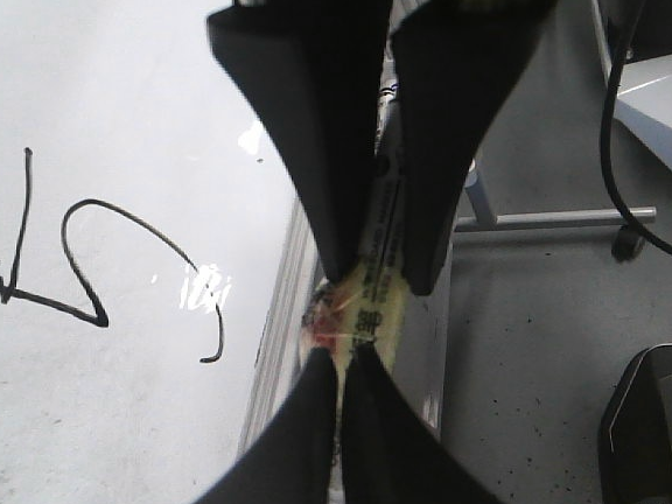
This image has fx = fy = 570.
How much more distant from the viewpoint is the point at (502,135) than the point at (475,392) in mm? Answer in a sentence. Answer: The front-to-back separation from the point at (475,392) back to the point at (502,135) is 260mm.
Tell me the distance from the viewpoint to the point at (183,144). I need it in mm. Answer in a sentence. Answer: The point at (183,144) is at a depth of 300mm.
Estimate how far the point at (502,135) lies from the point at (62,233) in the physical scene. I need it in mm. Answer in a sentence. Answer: The real-world distance between the point at (62,233) and the point at (502,135) is approximately 1220mm.
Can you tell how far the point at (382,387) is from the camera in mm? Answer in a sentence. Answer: The photo places the point at (382,387) at a depth of 95mm.
